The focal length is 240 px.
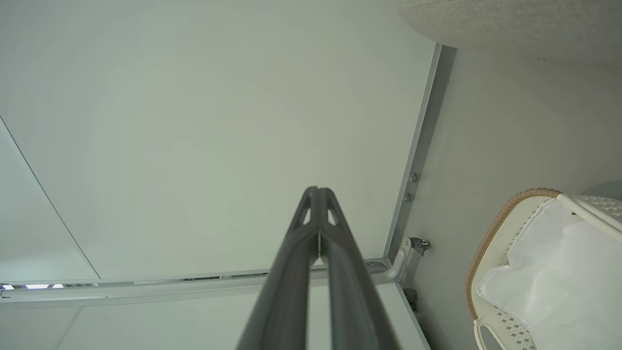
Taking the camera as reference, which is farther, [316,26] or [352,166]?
[352,166]

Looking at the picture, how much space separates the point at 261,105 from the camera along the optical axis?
2.083ft

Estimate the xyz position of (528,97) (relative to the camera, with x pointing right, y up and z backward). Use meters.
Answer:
(0.427, 0.151, -0.451)

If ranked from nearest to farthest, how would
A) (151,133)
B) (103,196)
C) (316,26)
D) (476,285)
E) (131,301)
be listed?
(476,285), (316,26), (151,133), (103,196), (131,301)

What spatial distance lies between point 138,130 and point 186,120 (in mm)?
128

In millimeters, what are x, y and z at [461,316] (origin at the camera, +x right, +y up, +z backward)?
(422, -395, -649)

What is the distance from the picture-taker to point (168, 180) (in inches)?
27.57

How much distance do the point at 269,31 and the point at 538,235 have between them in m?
0.661

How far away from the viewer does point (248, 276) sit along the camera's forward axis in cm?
93.8

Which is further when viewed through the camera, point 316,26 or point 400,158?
point 400,158

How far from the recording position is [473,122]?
0.594 metres

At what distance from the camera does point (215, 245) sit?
849 mm

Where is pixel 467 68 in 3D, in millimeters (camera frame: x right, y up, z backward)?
(407, 275, -605)

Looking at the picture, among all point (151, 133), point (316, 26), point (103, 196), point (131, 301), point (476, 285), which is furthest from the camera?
point (131, 301)

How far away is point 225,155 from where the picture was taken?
0.689 m

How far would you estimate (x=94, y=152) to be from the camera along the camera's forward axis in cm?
62.8

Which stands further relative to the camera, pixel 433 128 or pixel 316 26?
pixel 433 128

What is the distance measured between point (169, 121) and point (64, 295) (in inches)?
30.61

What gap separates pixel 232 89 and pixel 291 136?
0.656 ft

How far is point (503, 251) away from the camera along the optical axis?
0.401 m

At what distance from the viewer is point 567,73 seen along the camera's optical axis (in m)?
0.377

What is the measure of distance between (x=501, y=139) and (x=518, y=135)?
0.042 meters

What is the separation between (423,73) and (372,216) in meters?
0.500
